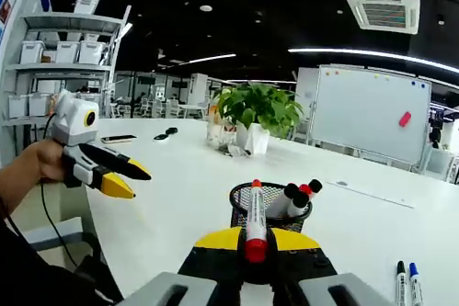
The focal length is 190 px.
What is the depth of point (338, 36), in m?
3.026
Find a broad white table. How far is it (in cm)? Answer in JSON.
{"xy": [170, 184], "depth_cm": 40.6}
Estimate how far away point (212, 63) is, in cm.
520.0
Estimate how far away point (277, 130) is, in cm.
77.0
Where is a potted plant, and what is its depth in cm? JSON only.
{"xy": [258, 115], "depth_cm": 71.7}
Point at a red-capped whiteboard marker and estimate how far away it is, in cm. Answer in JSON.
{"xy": [255, 216], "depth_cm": 13.7}
